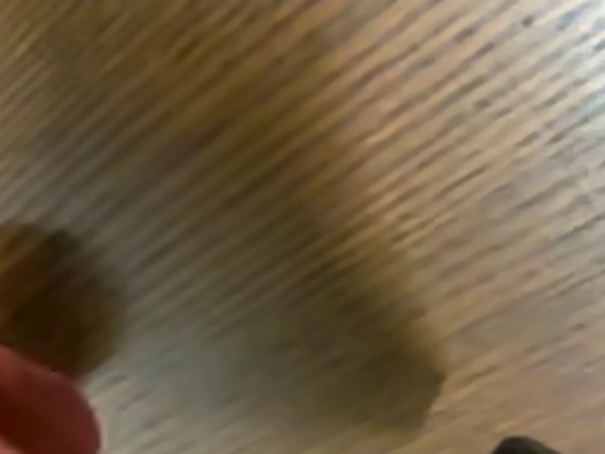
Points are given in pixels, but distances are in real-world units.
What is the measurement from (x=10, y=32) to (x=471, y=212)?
5.4 cm

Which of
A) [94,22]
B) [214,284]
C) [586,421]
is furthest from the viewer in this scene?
[586,421]

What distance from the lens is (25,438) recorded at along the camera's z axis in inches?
3.77

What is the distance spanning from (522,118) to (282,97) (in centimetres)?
2.5

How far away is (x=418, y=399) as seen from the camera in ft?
0.36

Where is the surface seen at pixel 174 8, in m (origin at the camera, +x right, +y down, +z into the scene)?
(-0.012, -0.021, 0.074)

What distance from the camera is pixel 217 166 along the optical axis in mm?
85

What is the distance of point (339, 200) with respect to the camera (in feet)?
0.29

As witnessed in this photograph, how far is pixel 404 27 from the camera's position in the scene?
7.8 cm

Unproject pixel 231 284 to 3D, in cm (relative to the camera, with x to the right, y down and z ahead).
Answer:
(-0.9, 0.7, 9.4)

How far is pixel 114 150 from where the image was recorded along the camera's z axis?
82 mm

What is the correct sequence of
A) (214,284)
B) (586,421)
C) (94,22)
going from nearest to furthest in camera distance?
(94,22)
(214,284)
(586,421)

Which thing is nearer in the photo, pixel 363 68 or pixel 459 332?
pixel 363 68

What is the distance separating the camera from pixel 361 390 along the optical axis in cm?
10.7

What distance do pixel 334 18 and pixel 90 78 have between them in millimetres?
25

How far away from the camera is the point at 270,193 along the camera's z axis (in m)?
0.09

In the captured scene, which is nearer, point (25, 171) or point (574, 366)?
point (25, 171)

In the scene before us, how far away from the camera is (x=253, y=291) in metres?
0.10

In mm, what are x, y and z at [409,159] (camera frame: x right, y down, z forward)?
(11, -7, 87)

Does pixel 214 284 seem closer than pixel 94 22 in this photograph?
No

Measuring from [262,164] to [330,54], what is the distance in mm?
14
